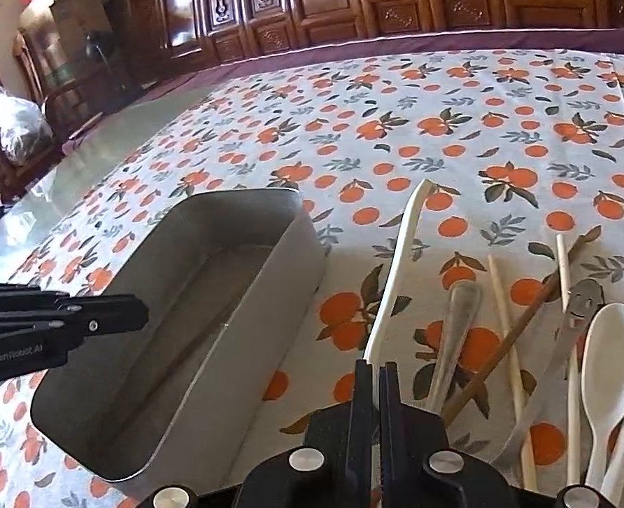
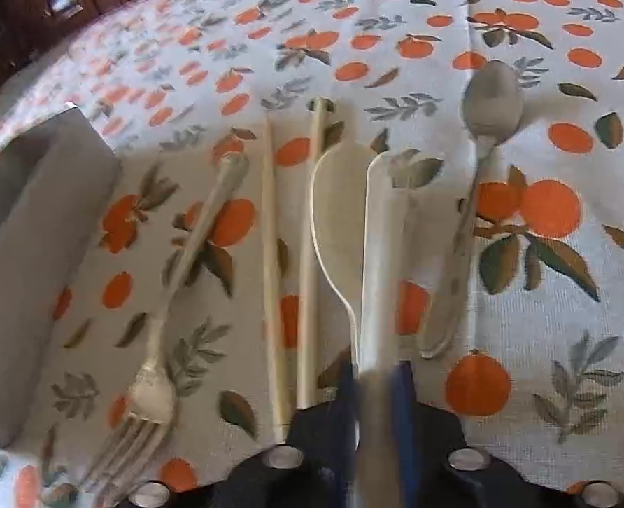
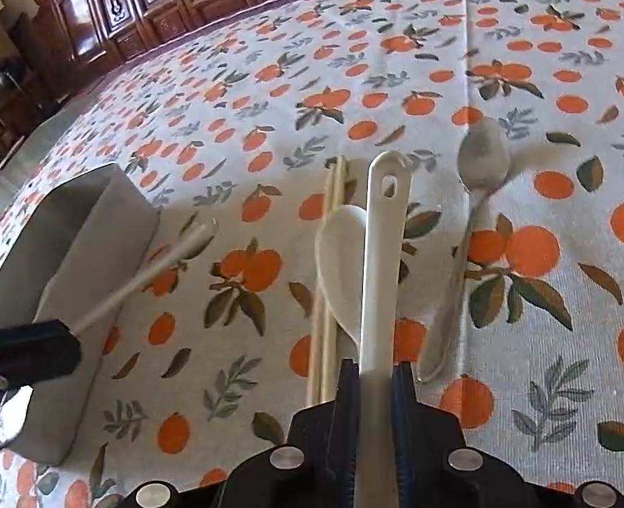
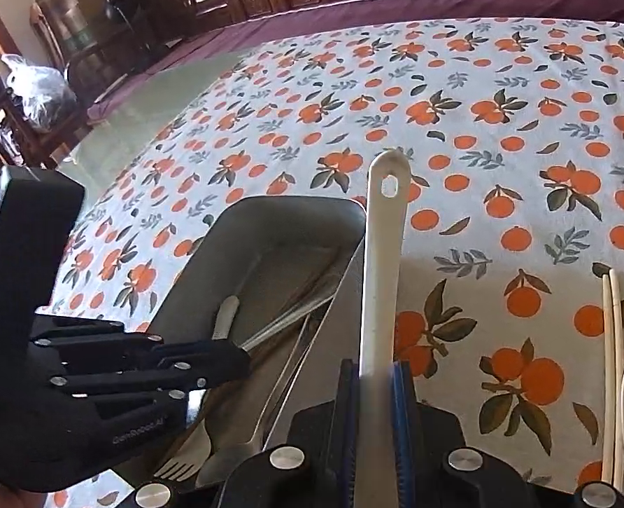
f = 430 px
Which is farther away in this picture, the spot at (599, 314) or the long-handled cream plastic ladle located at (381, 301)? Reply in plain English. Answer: Of the spot at (599, 314) and the long-handled cream plastic ladle located at (381, 301), the one farther from the camera is the spot at (599, 314).
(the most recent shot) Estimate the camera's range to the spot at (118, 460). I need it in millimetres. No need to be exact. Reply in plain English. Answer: Looking through the camera, the spot at (118, 460) is about 134 mm away.
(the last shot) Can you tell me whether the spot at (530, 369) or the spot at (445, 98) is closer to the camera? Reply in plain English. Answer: When the spot at (530, 369) and the spot at (445, 98) are compared by distance to the camera, the closer is the spot at (530, 369).
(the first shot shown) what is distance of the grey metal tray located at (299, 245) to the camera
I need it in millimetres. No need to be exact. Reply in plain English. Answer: Along the camera's viewing axis, the grey metal tray located at (299, 245) is 260 mm out.
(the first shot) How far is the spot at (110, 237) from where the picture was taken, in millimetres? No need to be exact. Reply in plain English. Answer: The z-distance from the camera to the spot at (110, 237) is 461 mm.
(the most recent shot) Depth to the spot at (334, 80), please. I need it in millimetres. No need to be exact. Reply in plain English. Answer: The spot at (334, 80) lies at roughly 529 mm from the camera.
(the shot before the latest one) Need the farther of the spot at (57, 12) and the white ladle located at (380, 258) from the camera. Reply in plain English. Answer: Between the spot at (57, 12) and the white ladle located at (380, 258), the object deeper in the scene is the spot at (57, 12).
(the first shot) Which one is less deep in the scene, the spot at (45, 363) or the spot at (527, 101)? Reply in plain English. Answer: Comparing the spot at (45, 363) with the spot at (527, 101), the nearer to the camera is the spot at (45, 363).
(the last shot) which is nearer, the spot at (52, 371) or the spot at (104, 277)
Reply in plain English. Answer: Depth-wise, of the spot at (52, 371) and the spot at (104, 277), the nearer is the spot at (52, 371).
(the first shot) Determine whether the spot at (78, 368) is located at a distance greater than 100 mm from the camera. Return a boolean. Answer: true
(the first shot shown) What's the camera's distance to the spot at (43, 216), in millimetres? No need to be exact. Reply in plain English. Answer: The spot at (43, 216) has a depth from the camera of 636 mm.
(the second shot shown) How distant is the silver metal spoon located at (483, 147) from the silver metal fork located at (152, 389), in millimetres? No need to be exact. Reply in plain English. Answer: In the real scene, the silver metal fork located at (152, 389) and the silver metal spoon located at (483, 147) are separated by 173 mm, point to point.
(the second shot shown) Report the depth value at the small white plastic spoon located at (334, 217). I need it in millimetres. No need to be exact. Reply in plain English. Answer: Along the camera's viewing axis, the small white plastic spoon located at (334, 217) is 159 mm out.
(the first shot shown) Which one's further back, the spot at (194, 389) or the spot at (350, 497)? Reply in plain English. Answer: Of the spot at (194, 389) and the spot at (350, 497), the more distant from the viewpoint is the spot at (194, 389).
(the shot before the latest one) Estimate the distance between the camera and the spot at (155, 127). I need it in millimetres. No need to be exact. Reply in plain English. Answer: Measured from the camera, the spot at (155, 127) is 459 mm away.
